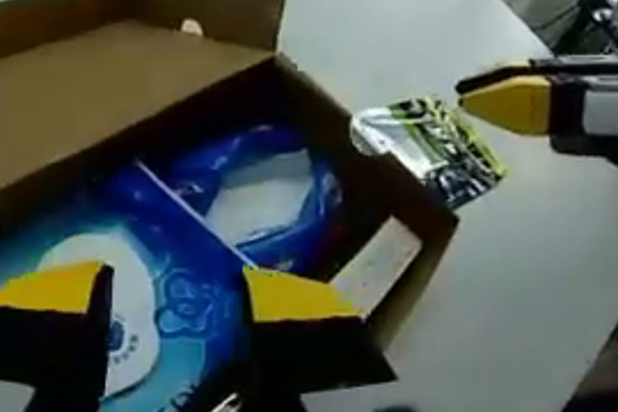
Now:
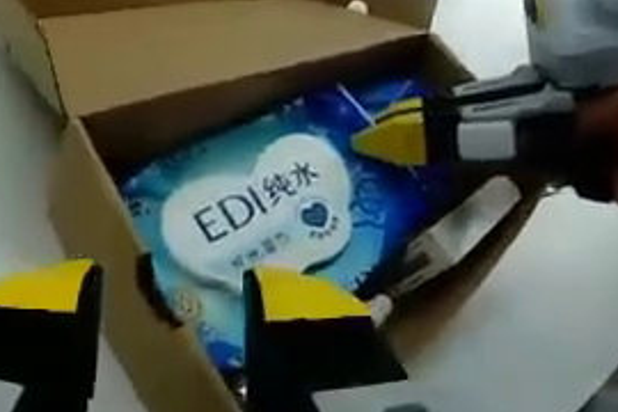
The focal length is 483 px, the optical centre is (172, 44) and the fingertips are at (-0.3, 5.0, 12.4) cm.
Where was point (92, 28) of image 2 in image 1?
out of view
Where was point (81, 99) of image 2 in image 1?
out of view
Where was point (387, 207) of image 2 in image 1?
[207, 308]
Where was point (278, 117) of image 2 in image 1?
[66, 212]
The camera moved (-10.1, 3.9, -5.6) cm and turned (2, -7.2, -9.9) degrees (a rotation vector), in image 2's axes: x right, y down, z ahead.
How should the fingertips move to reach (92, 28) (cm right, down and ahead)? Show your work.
Same point in image 1: out of view, so can't triangulate
Estimated depth ≈ 30.1 cm
Right of the camera = (x − centre x) × depth ÷ focal length = (92 − 172) × 30.1 ÷ 483 = -5.0 cm
Down from the camera = (y − centre y) × depth ÷ focal length = (28 − 44) × 30.1 ÷ 483 = -1.0 cm
From the fingertips = (right, down, depth) − fingertips = (-5.0, -1.0, 30.1) − (-0.3, 5.0, 12.4) = (-4.7, -6.0, 17.7) cm
Would the fingertips close on that exact spot? no
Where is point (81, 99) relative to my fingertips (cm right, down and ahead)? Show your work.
Same point in image 1: out of view, so can't triangulate
Estimated depth ≈ 19.7 cm
Right of the camera = (x − centre x) × depth ÷ focal length = (81 − 172) × 19.7 ÷ 483 = -3.7 cm
Down from the camera = (y − centre y) × depth ÷ focal length = (99 − 44) × 19.7 ÷ 483 = 2.2 cm
From the fingertips = (right, down, depth) − fingertips = (-3.7, 2.2, 19.7) − (-0.3, 5.0, 12.4) = (-3.4, -2.8, 7.3) cm
Would the fingertips close on that exact spot? no
